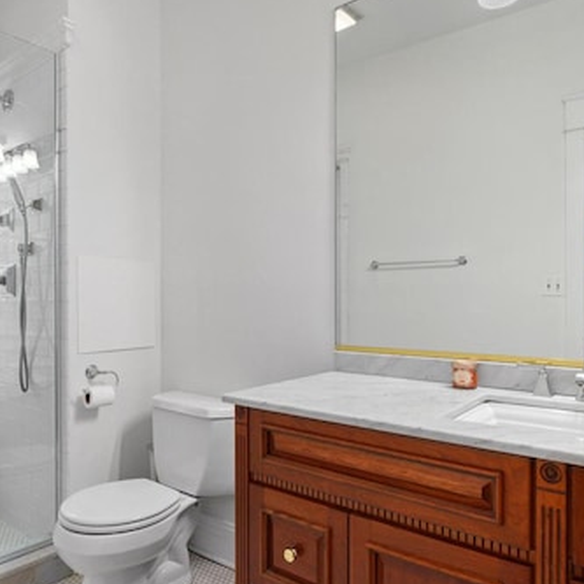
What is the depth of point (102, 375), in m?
2.316
